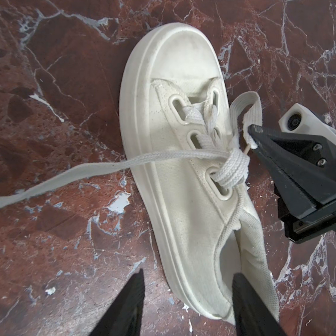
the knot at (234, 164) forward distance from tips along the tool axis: 6.1 centimeters
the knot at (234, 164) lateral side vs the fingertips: right
